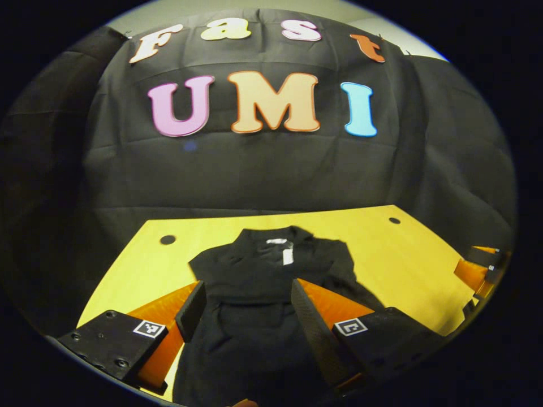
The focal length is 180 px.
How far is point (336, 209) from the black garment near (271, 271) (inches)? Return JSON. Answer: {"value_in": 22.6}
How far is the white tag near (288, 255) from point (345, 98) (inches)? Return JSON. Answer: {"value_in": 28.0}
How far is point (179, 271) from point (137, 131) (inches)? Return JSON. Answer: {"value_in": 26.1}
